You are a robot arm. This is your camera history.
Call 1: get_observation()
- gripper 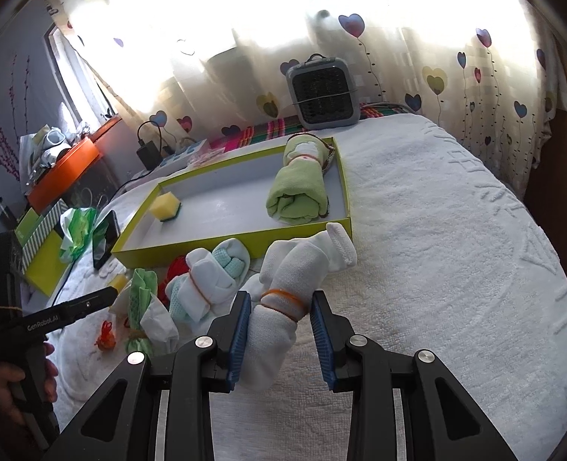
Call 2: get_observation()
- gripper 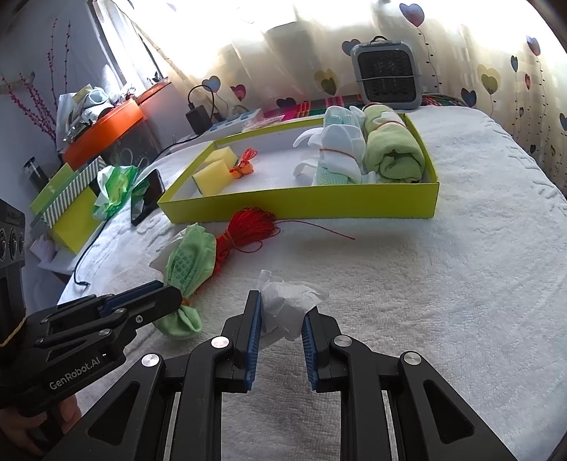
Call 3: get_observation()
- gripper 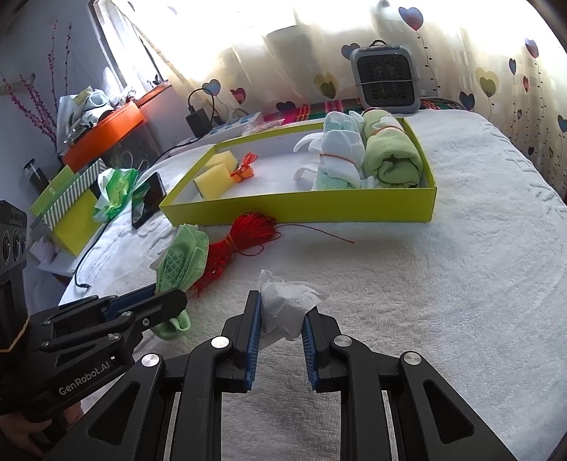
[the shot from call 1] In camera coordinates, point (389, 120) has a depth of 34.3 centimeters.
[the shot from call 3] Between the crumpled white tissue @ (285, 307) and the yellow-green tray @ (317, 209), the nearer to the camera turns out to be the crumpled white tissue.
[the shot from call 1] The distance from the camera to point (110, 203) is 44.7 centimeters.
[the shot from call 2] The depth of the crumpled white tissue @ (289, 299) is 9.8 centimeters.
